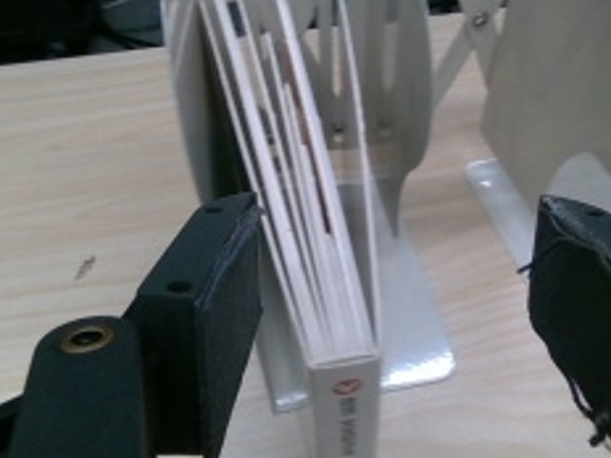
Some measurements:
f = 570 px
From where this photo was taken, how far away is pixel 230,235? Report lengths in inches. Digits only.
3.5
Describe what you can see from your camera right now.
A white, narrow item like a book or folder stands upright between two dark gripper fingers, with its pages or sheets fanned open. Behind it is a pale bookend-like stand with a flat base, and another similar pale piece is at the right. Everything rests on a light wood-grain tabletop.
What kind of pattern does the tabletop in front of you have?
Light wood grain
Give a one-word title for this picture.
Bookend
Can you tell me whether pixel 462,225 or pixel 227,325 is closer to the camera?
pixel 227,325
